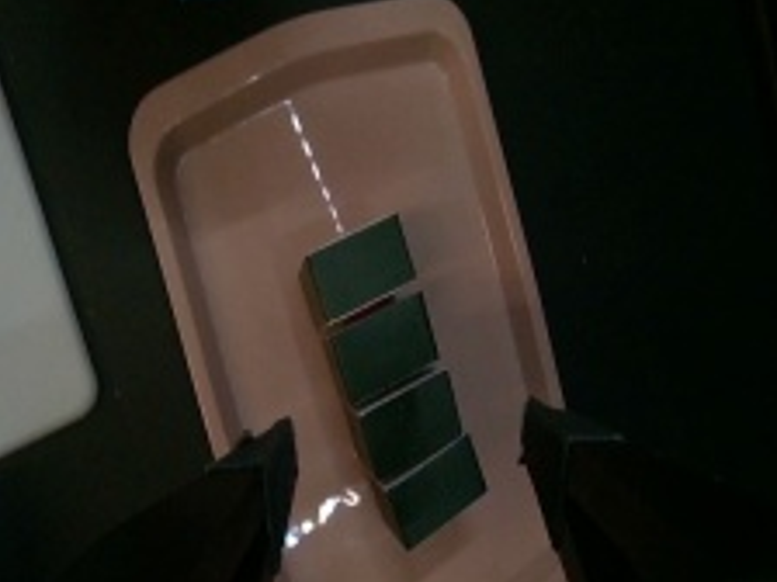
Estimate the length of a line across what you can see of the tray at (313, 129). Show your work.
Actual size ~ 15.6 cm
Edge pixels: (206, 413), (542, 325)
Size in pixels = sqrt((542 - 206)**2 + (413 - 325)**2) = 347 px
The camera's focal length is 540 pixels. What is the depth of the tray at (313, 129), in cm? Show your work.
Depth = focal length * actual size / size in pixels = 540 * 15.6 / 347 = 24.3 cm
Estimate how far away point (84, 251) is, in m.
0.220
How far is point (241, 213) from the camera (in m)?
0.235
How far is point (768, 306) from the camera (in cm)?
30.6
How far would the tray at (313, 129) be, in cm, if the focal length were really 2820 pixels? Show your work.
Depth = focal length * actual size / size in pixels = 2820 * 15.6 / 347 = 126.8 cm
